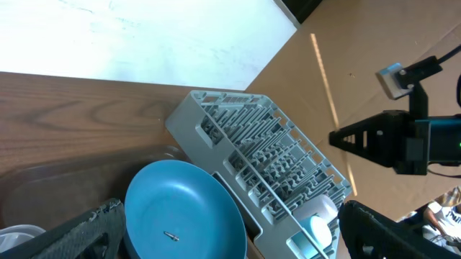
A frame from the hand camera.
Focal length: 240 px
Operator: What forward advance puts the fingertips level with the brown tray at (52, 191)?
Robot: 15.7 cm from the fingertips.
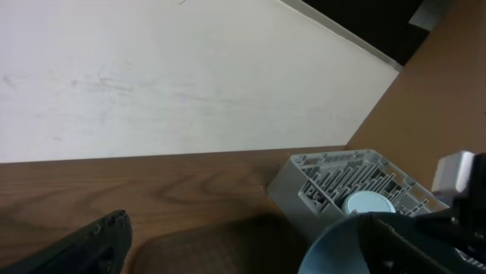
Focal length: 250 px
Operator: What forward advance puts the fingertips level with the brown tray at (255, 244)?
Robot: 23.4 cm from the fingertips.
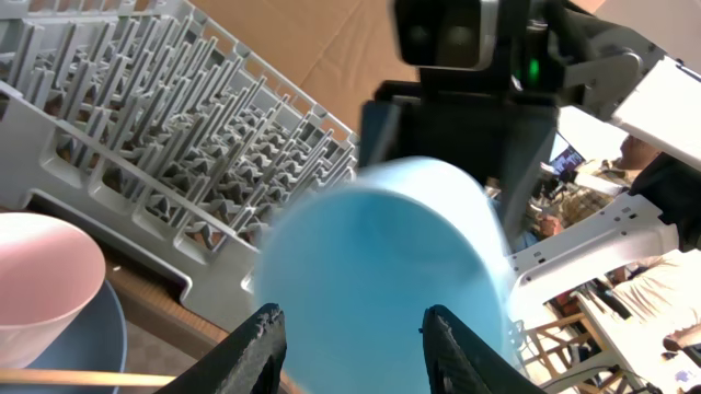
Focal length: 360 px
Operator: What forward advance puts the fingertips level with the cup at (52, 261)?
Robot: 10.8 cm from the fingertips.
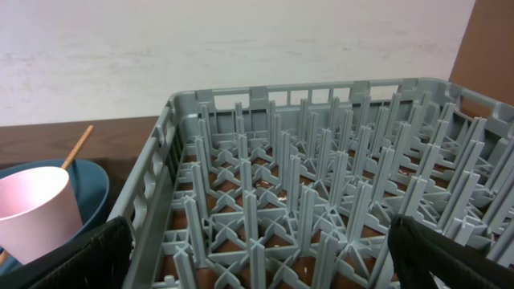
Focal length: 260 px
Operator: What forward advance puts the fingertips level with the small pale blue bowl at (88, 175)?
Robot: 22.8 cm from the fingertips.
